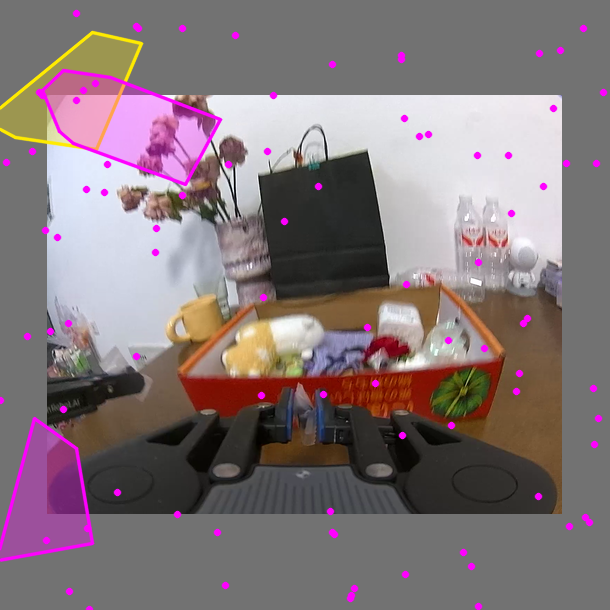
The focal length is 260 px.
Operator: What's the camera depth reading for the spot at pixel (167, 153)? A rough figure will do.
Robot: 435 mm
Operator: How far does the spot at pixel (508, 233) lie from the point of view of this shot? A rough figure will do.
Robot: 476 mm
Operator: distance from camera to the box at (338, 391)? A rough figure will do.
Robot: 212 mm
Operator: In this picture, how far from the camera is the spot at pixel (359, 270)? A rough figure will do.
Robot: 528 mm
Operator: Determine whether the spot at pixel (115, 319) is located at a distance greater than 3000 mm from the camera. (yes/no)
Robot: No
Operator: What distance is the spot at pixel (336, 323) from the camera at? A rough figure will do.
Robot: 434 mm
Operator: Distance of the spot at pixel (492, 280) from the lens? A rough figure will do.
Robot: 497 mm
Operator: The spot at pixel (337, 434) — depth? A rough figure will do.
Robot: 87 mm
